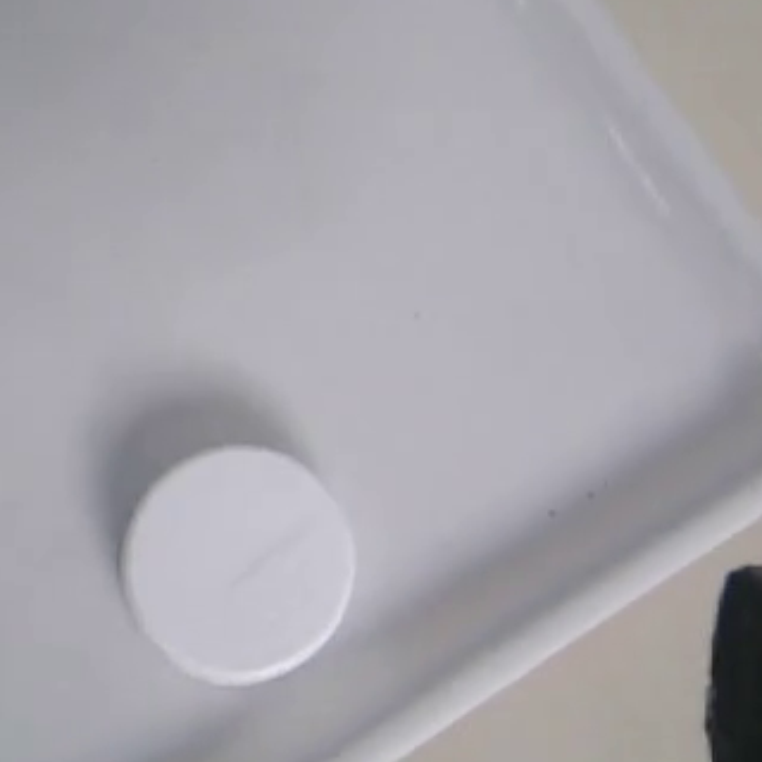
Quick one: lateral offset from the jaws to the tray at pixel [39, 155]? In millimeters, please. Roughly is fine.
About 59 millimetres to the left, I think.
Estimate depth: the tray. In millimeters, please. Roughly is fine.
About 233 millimetres from the camera.
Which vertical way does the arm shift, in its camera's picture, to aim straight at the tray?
It's up.
